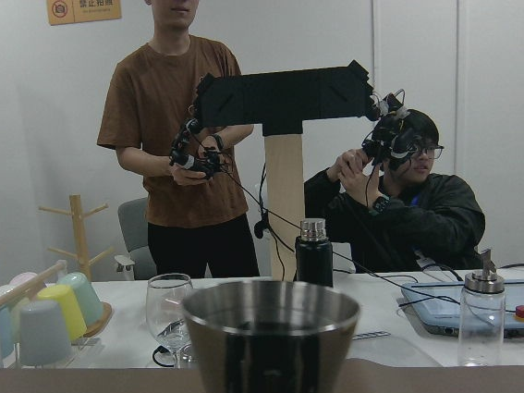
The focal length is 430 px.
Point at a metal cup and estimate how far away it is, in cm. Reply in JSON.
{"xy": [270, 339], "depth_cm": 14.3}
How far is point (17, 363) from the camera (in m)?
0.645
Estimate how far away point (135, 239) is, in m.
2.201
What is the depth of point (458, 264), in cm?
131.2
